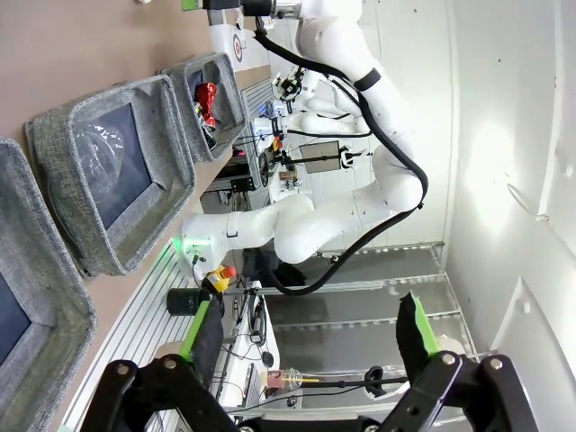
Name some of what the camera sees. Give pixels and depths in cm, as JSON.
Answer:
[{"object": "red can", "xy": [205, 92], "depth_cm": 76.1}]

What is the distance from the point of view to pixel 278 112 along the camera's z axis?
2272mm

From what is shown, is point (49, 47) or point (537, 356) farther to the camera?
point (537, 356)

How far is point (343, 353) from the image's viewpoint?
323.5cm

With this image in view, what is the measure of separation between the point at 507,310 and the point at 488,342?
1.850 ft

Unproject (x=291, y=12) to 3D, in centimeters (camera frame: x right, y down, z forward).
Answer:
(-0.1, -39.0, 52.6)

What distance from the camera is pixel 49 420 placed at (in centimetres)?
19.3

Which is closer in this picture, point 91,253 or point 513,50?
point 91,253

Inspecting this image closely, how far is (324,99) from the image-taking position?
200.3 cm

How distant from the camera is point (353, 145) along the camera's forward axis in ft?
8.383

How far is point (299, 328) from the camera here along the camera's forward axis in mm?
3565

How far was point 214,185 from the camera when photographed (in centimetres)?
212.1

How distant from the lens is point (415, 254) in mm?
4375

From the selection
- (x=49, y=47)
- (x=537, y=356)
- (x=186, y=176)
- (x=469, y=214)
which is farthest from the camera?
(x=469, y=214)

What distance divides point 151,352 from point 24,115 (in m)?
0.646

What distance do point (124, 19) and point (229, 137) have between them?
1.391 ft

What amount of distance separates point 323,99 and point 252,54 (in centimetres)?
63.7

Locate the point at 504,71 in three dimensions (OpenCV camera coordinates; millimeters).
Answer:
(1906, -1335, 2268)
